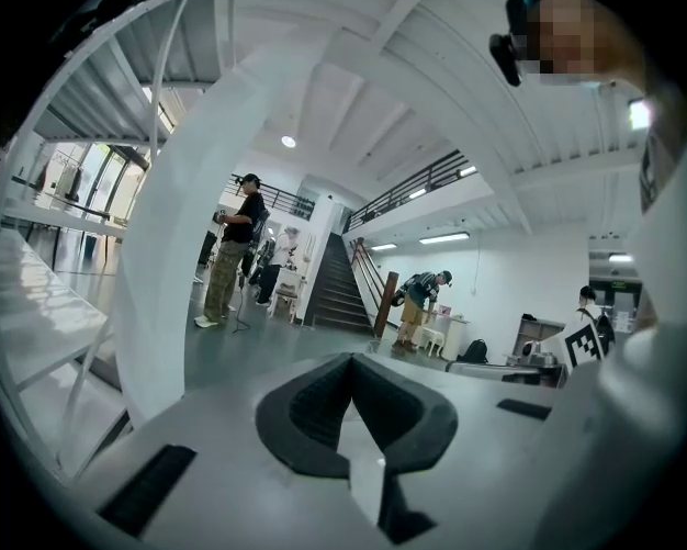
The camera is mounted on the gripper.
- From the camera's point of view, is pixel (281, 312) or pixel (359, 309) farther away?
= pixel (359, 309)
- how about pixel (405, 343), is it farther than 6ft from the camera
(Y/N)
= Y
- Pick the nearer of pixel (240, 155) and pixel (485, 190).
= pixel (240, 155)
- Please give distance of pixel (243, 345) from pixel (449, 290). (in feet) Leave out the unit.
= 11.8
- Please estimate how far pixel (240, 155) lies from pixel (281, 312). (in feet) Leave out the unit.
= 8.5
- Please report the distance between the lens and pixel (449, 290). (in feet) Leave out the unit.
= 10.1
